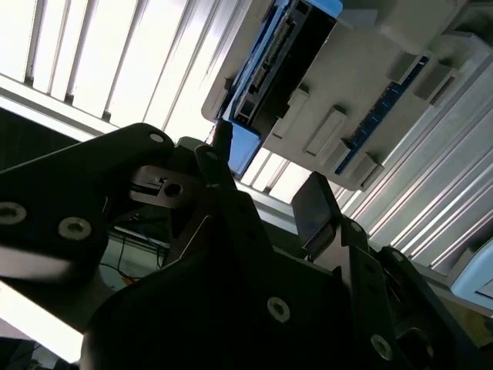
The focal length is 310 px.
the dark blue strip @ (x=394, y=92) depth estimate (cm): 28.9
